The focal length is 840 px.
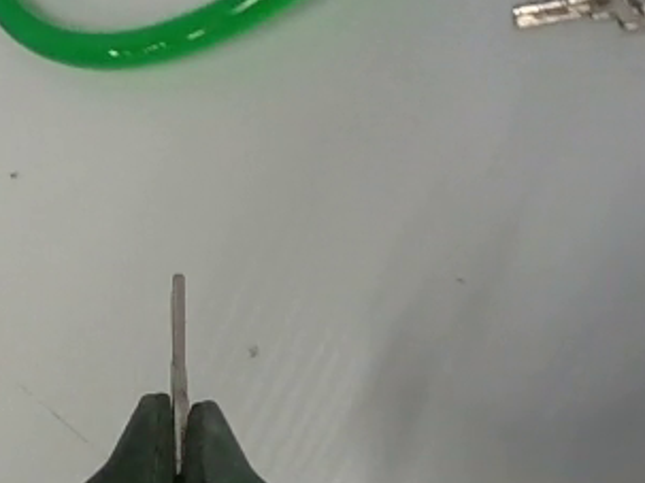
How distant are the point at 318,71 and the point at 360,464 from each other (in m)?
0.115

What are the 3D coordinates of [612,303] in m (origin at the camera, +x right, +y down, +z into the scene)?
(0.068, 0.015, 0.210)

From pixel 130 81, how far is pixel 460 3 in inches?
4.32

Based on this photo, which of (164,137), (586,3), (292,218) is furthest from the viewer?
(164,137)

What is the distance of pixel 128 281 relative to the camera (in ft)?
0.868

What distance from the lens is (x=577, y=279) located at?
0.702ft

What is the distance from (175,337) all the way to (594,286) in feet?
0.382

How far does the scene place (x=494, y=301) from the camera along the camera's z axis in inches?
8.68

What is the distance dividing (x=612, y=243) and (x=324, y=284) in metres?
0.074

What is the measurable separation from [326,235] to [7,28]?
0.150m

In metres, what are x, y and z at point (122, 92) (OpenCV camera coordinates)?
(-0.068, -0.051, 0.282)

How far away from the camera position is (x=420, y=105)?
240 mm

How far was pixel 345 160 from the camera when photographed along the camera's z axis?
0.245m

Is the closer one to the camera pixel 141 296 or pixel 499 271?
pixel 499 271

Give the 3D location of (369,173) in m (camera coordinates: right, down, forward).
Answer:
(0.012, -0.019, 0.241)

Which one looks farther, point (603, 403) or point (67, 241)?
point (67, 241)

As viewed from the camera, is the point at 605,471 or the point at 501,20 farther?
the point at 501,20

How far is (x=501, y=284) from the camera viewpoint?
0.221 meters

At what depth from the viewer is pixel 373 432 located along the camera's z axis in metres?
0.224

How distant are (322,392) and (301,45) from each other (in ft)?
0.341

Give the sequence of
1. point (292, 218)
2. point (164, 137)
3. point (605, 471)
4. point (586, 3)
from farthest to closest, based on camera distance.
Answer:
point (164, 137), point (292, 218), point (586, 3), point (605, 471)

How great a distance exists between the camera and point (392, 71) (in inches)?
9.64

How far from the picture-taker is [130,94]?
281mm
